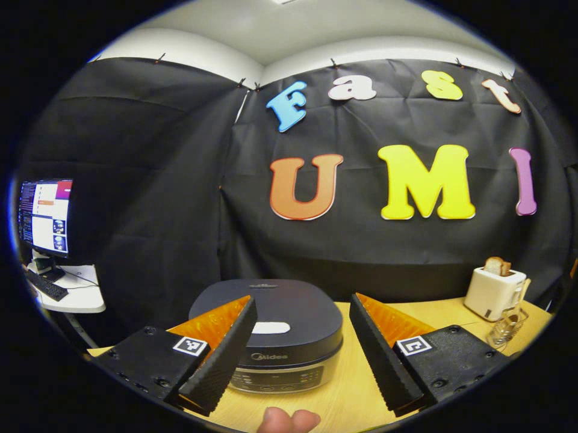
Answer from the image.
How far off is the point at column 394, row 100 from the point at column 369, row 217? Give it in centimeters.
54.9 cm
The point at column 369, row 217 — depth? Give it in centimeters.
56.0 cm
Can you tell how far the point at column 394, row 100 is from the camera? Give it in centimeters.
54.0 cm
Is the point at column 383, row 125 less than 100 cm out from the lens? Yes or no?
Yes
What's the camera depth reading for the point at column 391, row 95? Give it in centimeters.
54.6 cm
I want to know how far the point at column 191, row 180 is from the point at column 345, row 90. Give it in centimeters.
79.2 cm
Estimate the camera's range to the point at column 345, row 90. Give it in centimeters.
64.8 cm
